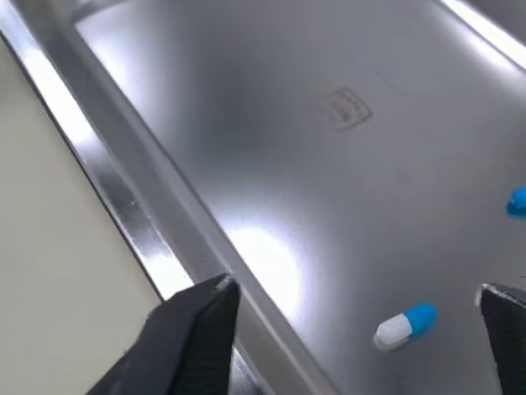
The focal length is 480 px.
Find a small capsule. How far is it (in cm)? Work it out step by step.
Pixel: (415, 320)
Edge pixels: (374, 343), (435, 311)
Size in the image = √((435 - 374)² + (343 - 311)²) = 69 px
Physical size ≈ 2.3 cm
Distance = focal length × physical size / size in the image = 480 × 2.3 / 69 = 16.0 cm
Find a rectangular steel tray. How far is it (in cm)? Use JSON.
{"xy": [319, 131], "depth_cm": 19.9}
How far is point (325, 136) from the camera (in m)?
0.198
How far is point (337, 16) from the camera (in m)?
0.235
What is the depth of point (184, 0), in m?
0.236
